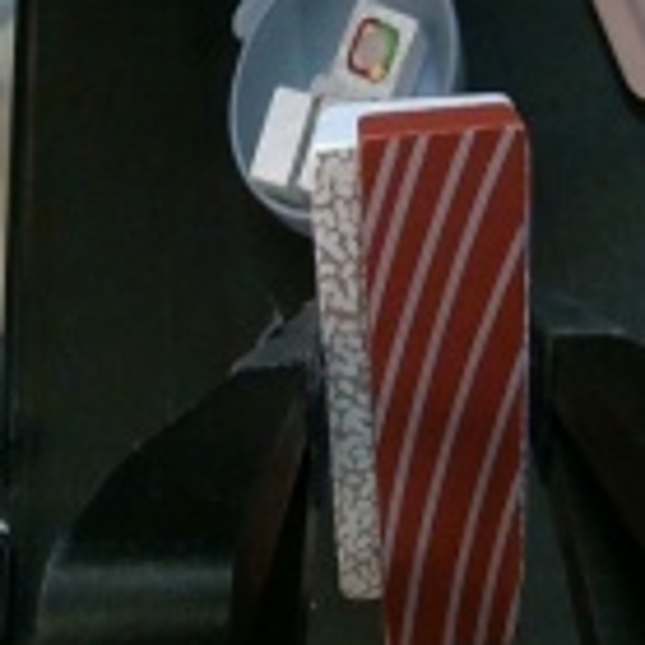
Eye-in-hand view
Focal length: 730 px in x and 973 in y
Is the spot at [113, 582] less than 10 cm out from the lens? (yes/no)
yes
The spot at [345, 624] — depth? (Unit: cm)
about 36.8 cm
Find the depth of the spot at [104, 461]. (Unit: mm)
about 447 mm
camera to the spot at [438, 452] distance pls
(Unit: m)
about 0.119 m
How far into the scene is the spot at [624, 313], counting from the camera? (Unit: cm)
about 32.9 cm
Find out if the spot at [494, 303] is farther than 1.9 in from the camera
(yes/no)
yes
